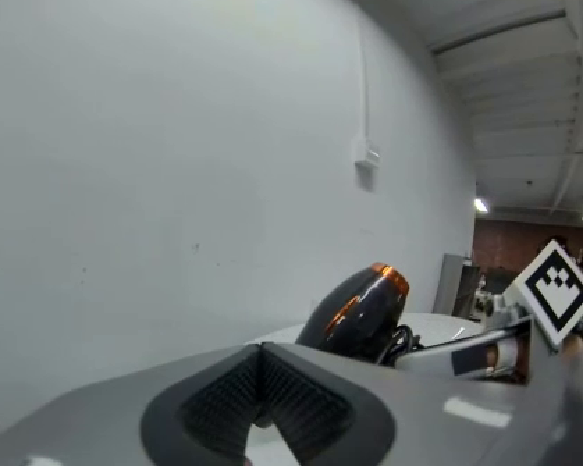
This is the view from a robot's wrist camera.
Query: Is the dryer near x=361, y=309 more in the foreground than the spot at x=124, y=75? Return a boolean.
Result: True
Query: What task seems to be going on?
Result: A gripper seems to be approaching the items on the table, perhaps to pick one up.
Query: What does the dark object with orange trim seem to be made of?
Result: It seems to be made of glossy plastic.
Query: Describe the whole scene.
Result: A dark gripper with ridged fingers points over a pale table next to a plain, light-coloured wall. A shiny dark object with orange trim, which looks like a hair dryer, rests on the table with a dark cord beside it. On the right are a black-and-white square marker and some clutter, with a white ceiling and a reddish-brown wall farther back.
